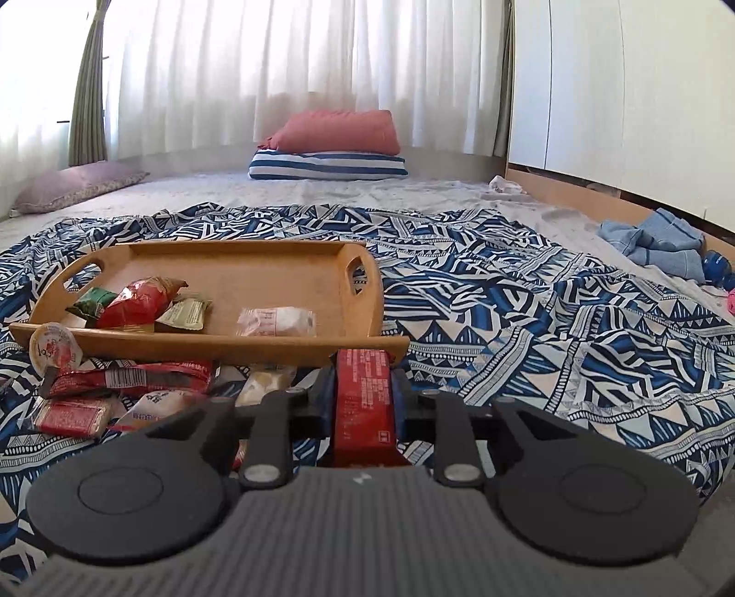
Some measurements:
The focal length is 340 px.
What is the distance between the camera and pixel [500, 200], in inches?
It's roughly 43.2 in from the lens.

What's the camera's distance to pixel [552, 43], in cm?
Somewhere near 97.8 cm.

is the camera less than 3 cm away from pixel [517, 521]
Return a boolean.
False

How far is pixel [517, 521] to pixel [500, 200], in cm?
Close to 120.1 cm.

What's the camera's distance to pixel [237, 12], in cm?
About 123.3 cm.

